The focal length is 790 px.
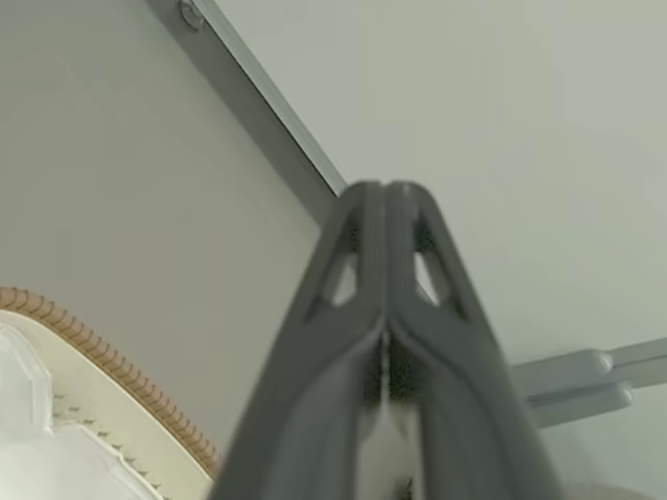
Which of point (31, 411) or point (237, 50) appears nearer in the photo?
point (31, 411)

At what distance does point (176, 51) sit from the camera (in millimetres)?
793

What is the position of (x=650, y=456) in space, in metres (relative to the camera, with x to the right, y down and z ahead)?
(0.415, 0.268, 1.038)

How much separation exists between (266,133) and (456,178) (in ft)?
0.742

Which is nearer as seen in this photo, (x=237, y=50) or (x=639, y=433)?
(x=237, y=50)

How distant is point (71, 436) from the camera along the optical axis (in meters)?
0.483

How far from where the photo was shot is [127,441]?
48.9 cm

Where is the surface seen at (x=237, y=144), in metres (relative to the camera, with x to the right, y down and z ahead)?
(-0.101, -0.114, 0.835)

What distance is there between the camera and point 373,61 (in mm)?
733

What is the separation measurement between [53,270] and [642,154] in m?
0.533

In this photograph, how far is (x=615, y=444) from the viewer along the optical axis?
104.4 cm

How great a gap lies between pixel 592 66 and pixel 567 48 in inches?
1.14

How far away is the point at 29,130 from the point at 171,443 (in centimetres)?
29.1

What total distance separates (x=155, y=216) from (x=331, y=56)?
224mm

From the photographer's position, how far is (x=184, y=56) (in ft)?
2.626

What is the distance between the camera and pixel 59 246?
0.620 m

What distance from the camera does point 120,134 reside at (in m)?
0.702

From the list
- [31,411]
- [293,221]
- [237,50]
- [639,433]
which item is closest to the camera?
[31,411]

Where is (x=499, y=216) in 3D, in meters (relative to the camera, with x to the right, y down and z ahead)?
(0.177, -0.036, 0.823)

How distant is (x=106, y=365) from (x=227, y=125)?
0.432m

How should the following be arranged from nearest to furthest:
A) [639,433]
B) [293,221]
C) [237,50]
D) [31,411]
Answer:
[31,411]
[237,50]
[293,221]
[639,433]

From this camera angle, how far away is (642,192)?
761 millimetres
